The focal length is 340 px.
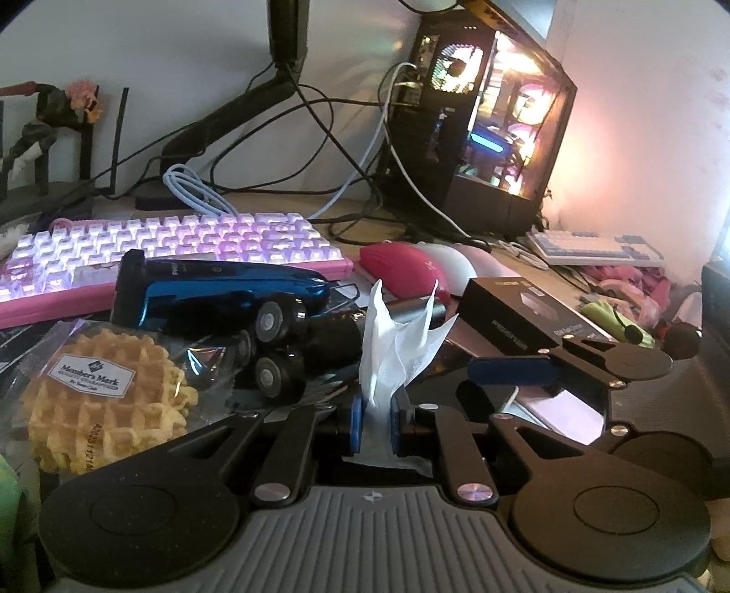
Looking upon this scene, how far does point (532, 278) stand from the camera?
54.3cm

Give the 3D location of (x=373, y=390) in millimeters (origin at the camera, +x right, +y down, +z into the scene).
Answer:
(0, 28, 123)

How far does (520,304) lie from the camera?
0.955 ft

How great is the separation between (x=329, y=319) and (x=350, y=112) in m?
0.51

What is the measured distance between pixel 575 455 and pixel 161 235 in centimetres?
30.6

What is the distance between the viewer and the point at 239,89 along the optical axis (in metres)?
0.42

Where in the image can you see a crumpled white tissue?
[393,347]

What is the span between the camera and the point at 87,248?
19.3 cm

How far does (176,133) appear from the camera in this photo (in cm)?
39.5

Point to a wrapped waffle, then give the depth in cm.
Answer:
(105, 402), 10.3 cm

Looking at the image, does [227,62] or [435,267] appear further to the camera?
[227,62]

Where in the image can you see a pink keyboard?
[175,252]

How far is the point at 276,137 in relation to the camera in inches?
20.00

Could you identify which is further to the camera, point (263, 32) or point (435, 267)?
point (263, 32)

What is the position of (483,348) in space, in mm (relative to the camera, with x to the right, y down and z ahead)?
(94, 31, 284)

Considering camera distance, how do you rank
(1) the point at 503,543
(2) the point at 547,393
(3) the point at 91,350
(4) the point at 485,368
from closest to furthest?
(1) the point at 503,543, (3) the point at 91,350, (4) the point at 485,368, (2) the point at 547,393

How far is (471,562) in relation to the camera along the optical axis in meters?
0.04

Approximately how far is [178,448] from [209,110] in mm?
528

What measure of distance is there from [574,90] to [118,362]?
3.069 ft

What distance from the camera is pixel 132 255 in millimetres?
155

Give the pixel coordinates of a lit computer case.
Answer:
(493, 119)
